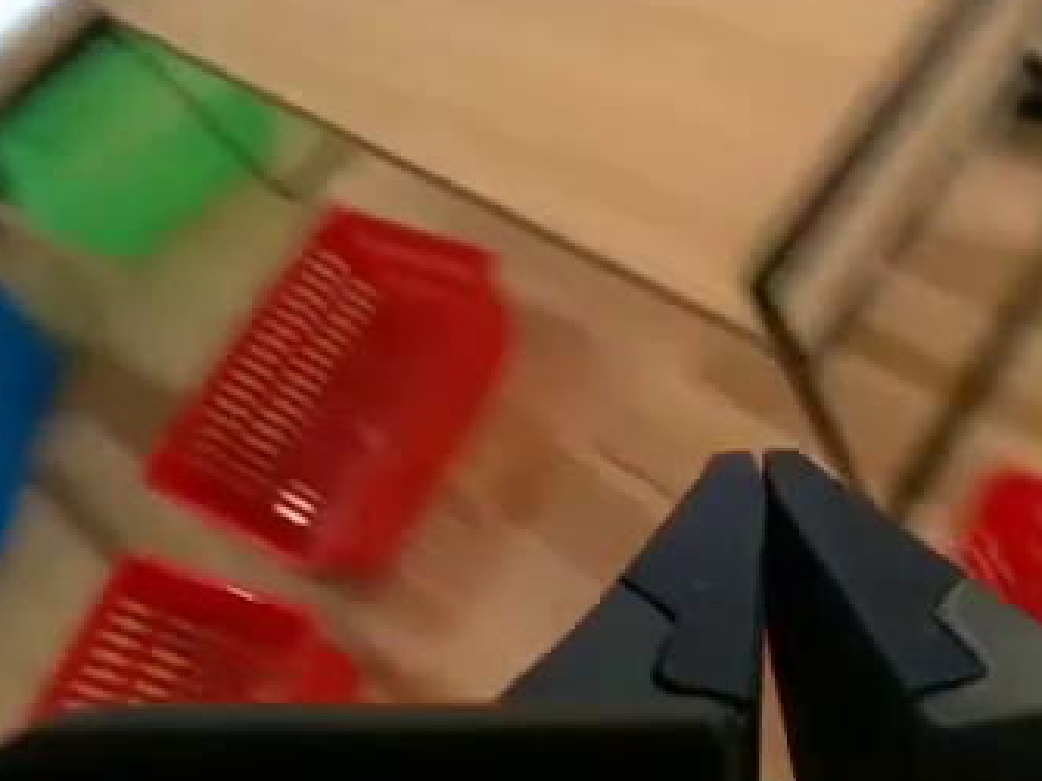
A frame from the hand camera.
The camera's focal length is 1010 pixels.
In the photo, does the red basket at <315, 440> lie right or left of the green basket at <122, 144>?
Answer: right
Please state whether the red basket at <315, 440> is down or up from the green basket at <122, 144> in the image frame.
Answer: down
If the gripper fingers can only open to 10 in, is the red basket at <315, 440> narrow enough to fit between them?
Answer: yes
